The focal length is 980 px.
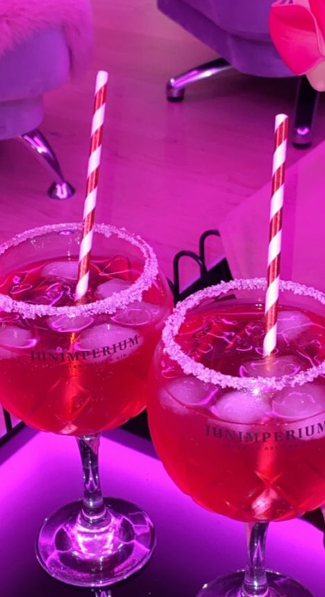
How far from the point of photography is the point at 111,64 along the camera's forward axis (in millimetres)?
3288

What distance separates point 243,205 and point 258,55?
154 centimetres

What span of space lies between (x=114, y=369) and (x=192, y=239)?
5.10 ft

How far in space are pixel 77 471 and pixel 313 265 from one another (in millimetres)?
314

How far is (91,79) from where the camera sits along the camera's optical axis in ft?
10.8

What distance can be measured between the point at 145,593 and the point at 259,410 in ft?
0.81

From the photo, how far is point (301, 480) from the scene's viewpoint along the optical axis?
63 centimetres

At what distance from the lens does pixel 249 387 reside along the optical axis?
60cm

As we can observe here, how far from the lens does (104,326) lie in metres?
0.71

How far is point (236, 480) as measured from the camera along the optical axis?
63cm

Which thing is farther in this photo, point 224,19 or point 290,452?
point 224,19

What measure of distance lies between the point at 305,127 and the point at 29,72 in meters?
0.79

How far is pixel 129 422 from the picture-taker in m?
0.98

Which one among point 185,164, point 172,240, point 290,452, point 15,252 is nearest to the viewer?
point 290,452

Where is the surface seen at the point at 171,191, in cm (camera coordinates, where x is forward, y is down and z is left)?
(251, -27, -2)

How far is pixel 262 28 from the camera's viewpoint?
246cm

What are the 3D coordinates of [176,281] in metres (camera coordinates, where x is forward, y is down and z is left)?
(1.26, -0.02, -0.02)

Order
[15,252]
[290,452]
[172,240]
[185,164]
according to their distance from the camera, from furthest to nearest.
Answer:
[185,164] → [172,240] → [15,252] → [290,452]

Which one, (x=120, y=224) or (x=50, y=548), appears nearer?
(x=50, y=548)

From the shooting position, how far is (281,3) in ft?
2.20

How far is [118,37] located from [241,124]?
2.85ft

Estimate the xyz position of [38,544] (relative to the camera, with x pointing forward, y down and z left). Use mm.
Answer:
(830, 210, 106)

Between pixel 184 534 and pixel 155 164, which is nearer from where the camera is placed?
pixel 184 534
